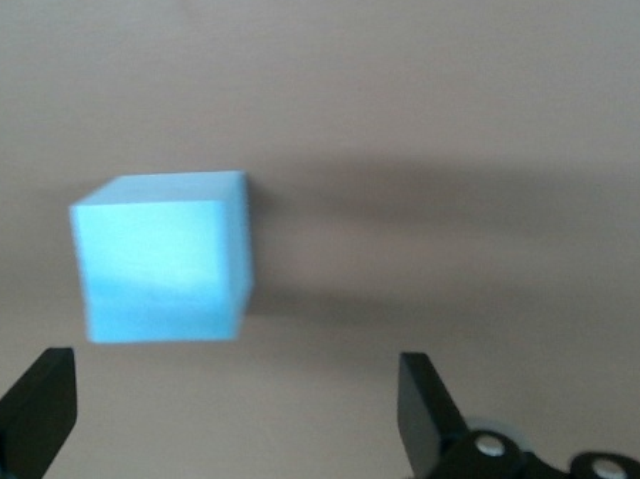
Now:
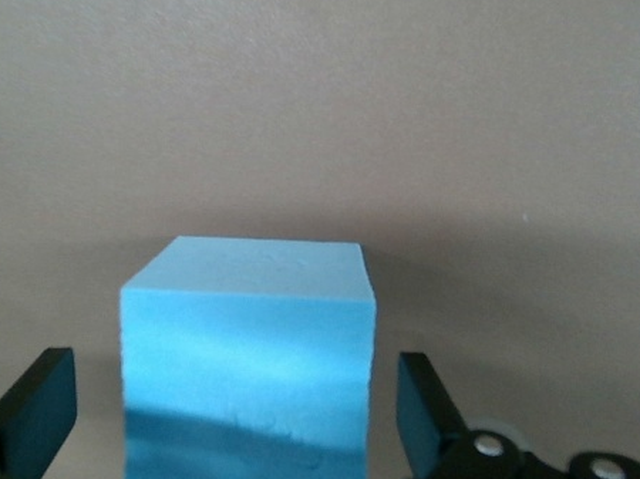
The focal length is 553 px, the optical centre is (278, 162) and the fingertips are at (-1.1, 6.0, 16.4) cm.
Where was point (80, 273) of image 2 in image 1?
[55, 207]
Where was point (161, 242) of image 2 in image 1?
[106, 180]
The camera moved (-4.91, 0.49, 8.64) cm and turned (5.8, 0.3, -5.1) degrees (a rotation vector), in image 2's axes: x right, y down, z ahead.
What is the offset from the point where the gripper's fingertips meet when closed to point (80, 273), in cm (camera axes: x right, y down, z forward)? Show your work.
Match in image 1: (55, 207)
Lens distortion: small
Without the rotation = (55, 207) rotated by (-5.8, -0.3, 5.1) degrees = (43, 244)
Disparity in x = 43 - 80 = -37 px
Pixels from centre = 43 - 278 = -235 px
Depth = (focal length * move right - pixels from centre * move ahead) / disparity = (553 * (-4.91) - (-235) * 8.64) / (-37) = (-2715.23 - (-2030.4)) / (-37) = -684.83 / (-37) = 18.5 cm
Right of the camera = (x - centre x) * depth / focal length = (80 - 278) * 18.5 / 553 = -6.6 cm
Down from the camera = (y - centre y) * depth / focal length = (273 - 162) * 18.5 / 553 = 3.7 cm
From the fingertips = (right, down, depth) - fingertips = (-6.6, 3.7, 18.5) - (-1.1, 6.0, 16.4) = (-5.5, -2.3, 2.1) cm
Is that point where the fingertips would close? no
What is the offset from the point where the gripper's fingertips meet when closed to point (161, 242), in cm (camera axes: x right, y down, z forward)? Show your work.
Match in image 1: (106, 180)
Lens distortion: small
Without the rotation = (106, 180) rotated by (-5.8, -0.3, 5.1) degrees = (98, 221)
Disparity in x = 98 - 161 = -63 px
Pixels from centre = 98 - 278 = -180 px
Depth = (focal length * move right - pixels from centre * move ahead) / disparity = (553 * (-4.91) - (-180) * 8.64) / (-63) = (-2715.23 - (-1555.2)) / (-63) = -1160.03 / (-63) = 18.4 cm
Right of the camera = (x - centre x) * depth / focal length = (161 - 278) * 18.4 / 553 = -3.9 cm
Down from the camera = (y - centre y) * depth / focal length = (242 - 162) * 18.4 / 553 = 2.7 cm
From the fingertips = (right, down, depth) - fingertips = (-3.9, 2.7, 18.4) - (-1.1, 6.0, 16.4) = (-2.8, -3.3, 2.0) cm
Is that point where the fingertips would close? no
